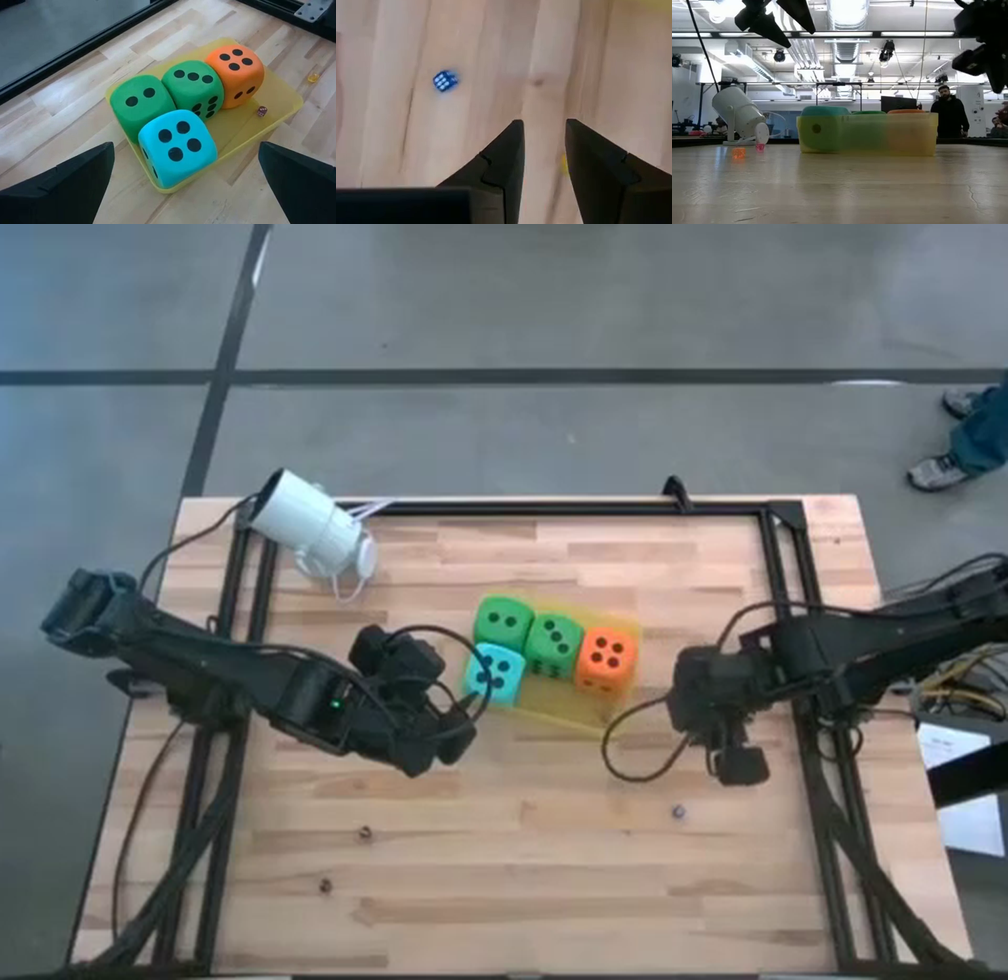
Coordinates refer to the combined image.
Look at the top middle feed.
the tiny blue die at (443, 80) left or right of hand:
left
